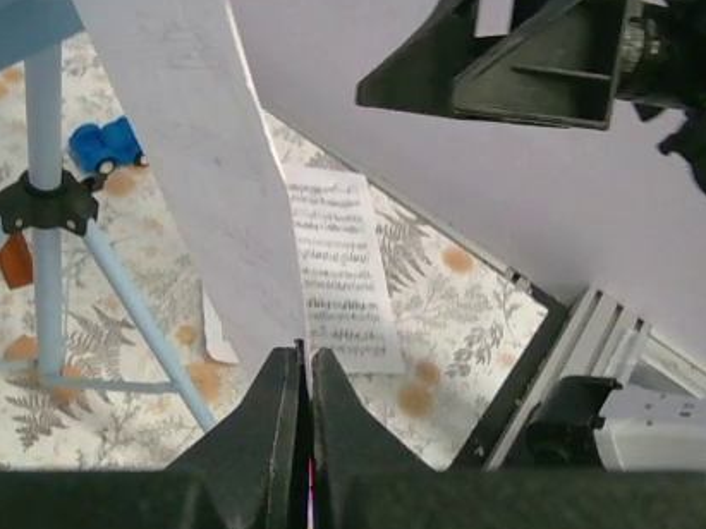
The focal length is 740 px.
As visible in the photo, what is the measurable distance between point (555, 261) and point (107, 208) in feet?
1.82

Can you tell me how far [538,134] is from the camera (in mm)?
876

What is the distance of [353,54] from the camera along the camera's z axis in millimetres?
938

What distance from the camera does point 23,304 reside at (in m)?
0.69

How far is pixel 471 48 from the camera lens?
43.7 cm

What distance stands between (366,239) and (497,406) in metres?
0.24

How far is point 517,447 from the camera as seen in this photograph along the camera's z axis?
2.372ft

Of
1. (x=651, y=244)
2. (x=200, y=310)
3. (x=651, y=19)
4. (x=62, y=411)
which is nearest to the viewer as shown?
(x=651, y=19)

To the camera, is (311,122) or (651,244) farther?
(311,122)

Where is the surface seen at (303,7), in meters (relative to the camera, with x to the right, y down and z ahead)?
(-0.065, -0.329, 0.940)

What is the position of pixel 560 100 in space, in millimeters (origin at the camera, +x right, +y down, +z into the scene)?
(99, -78, 356)

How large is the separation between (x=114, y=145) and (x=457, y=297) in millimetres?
430

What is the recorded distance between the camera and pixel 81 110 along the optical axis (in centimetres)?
87.7

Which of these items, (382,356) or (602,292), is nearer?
(382,356)

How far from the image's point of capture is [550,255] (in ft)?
3.14

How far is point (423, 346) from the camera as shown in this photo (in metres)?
0.81

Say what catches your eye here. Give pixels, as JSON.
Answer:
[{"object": "page", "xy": [170, 64]}]

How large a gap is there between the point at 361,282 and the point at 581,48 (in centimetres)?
50.8
